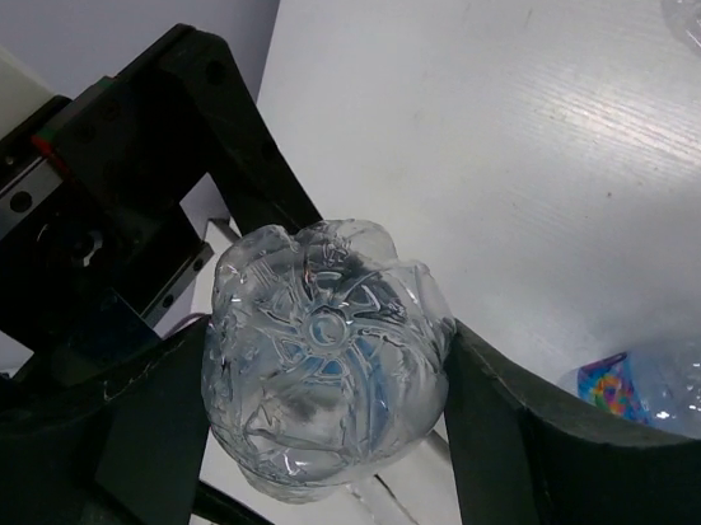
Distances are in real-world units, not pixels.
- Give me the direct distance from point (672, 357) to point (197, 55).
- 13.2 inches
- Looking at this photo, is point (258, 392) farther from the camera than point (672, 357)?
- nope
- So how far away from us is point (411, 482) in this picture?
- 20.8 inches
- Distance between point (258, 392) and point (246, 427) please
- 0.3 inches
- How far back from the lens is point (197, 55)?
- 5.8 inches
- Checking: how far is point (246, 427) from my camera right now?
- 4.7 inches
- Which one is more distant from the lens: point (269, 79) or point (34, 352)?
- point (269, 79)
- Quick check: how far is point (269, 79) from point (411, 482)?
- 21.2 inches
